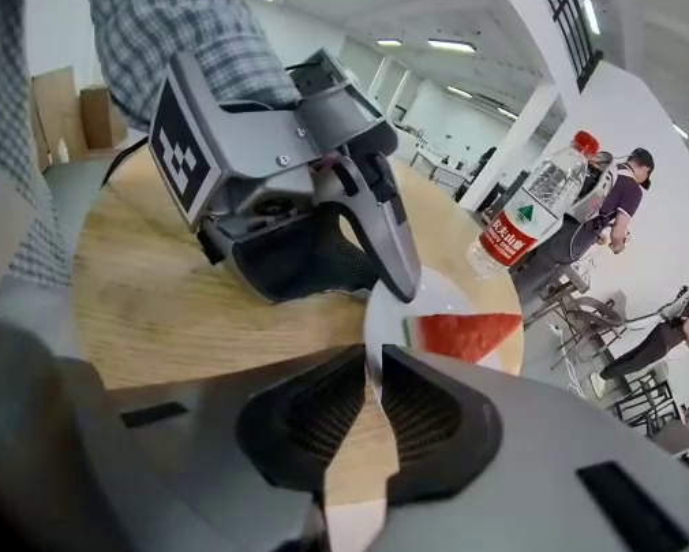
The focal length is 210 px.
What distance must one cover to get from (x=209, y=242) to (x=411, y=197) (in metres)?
0.31

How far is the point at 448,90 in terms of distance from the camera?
3535 millimetres

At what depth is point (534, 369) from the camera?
107.4 centimetres

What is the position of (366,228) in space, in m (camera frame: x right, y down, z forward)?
(0.014, -0.030, 0.128)

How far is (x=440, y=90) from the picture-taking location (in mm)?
3675

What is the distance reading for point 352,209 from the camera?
125 millimetres

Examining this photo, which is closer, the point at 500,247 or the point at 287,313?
the point at 287,313

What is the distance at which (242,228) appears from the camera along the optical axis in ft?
0.41

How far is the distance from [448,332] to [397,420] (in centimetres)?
8.3

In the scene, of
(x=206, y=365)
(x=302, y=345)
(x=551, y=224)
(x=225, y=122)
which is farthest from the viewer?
(x=551, y=224)

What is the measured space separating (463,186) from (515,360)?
3218 mm

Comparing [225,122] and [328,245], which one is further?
[328,245]

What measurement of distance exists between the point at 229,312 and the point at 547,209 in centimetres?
30.8

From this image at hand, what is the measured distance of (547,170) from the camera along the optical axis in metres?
0.14

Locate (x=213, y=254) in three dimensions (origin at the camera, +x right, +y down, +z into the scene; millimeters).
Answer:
(-86, -12, 125)

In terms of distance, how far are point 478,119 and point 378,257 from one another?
18.816 feet

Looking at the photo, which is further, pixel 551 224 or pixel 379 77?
pixel 379 77

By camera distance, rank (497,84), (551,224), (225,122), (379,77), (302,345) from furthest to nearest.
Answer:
(379,77), (497,84), (551,224), (302,345), (225,122)

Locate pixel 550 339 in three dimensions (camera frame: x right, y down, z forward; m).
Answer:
(1.825, 0.657, 1.320)

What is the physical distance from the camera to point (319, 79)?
0.325 ft

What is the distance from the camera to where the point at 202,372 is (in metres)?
0.10

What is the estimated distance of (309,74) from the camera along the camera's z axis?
100mm

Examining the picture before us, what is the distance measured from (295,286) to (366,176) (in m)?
0.09
